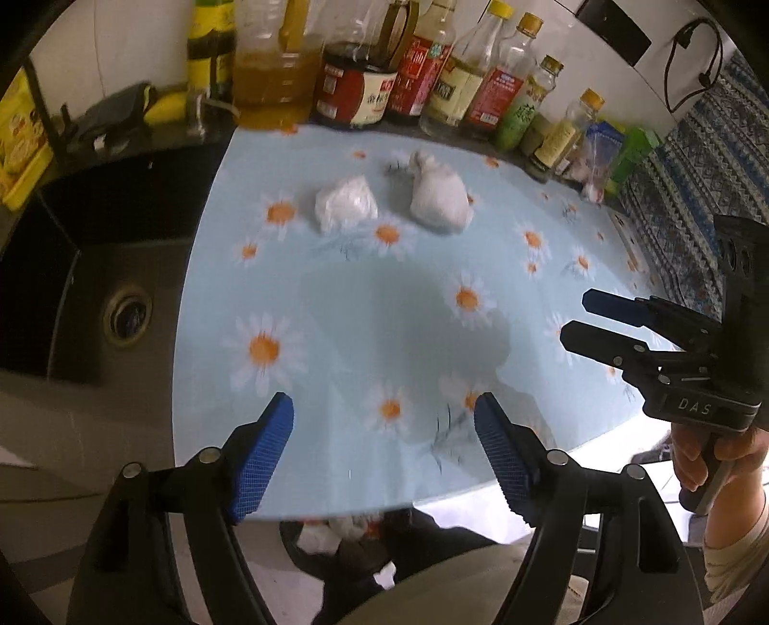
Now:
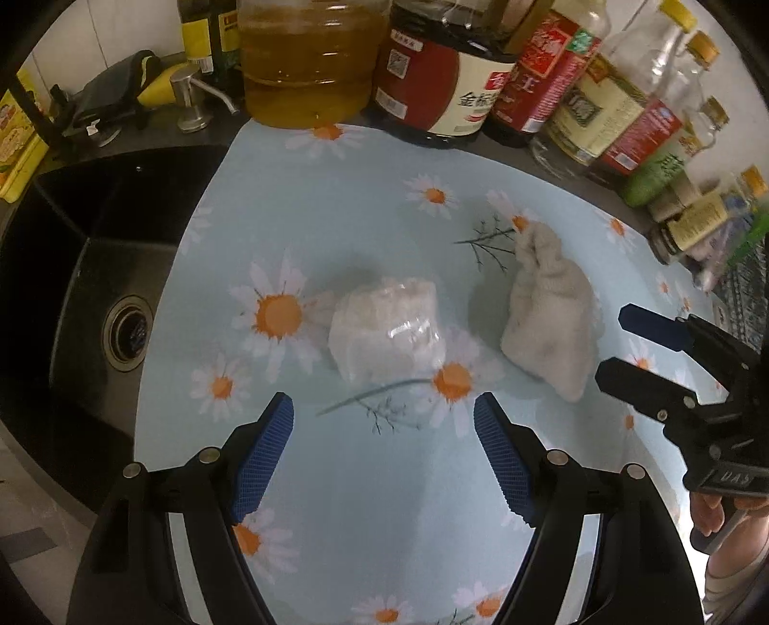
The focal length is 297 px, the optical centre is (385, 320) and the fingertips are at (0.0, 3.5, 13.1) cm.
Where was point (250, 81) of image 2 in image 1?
[240, 101]
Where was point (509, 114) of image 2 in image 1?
[399, 105]
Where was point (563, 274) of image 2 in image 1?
[436, 168]
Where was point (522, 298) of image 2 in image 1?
[416, 185]
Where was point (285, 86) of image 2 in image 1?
[262, 103]
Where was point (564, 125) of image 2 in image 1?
[436, 104]
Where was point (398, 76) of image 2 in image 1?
[329, 93]
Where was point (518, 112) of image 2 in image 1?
[405, 102]
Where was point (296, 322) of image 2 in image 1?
[292, 213]
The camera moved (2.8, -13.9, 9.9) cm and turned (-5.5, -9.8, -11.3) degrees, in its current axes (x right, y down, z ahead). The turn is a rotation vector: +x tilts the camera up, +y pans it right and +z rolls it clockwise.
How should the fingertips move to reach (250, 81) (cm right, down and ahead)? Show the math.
Match in image 1: (240, 101)
Lens distortion: large, but it has little effect on this depth
Corrected for the turn = (240, 101) rotated by (5.5, 9.8, 11.3) degrees = (338, 47)
Parallax in x = 338 - 250 = 88 px
Pixels from centre = 338 - 385 = -47 px
Depth = (focal length * move right - pixels from centre * move ahead) / parallax = (297 * 2.8 - (-47) * 9.9) / 88 = (831.6 - (-465.3)) / 88 = 1296.9 / 88 = 14.7 cm
Right of the camera: about -9.9 cm
Down from the camera: about -17.5 cm
From the fingertips = (right, down, depth) - fingertips = (-9.9, -17.5, 14.7) - (0.0, 3.5, 13.1) = (-9.9, -21.0, 1.6) cm
Between the fingers? no
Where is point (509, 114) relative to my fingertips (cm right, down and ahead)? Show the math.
Match in image 1: (399, 105)
Lens distortion: too large to triangulate
Depth: about 19.9 cm
Right of the camera: about 11.0 cm
Down from the camera: about -18.3 cm
From the fingertips = (right, down, depth) - fingertips = (11.0, -18.3, 19.9) - (0.0, 3.5, 13.1) = (11.0, -21.8, 6.8) cm
Between the fingers? no
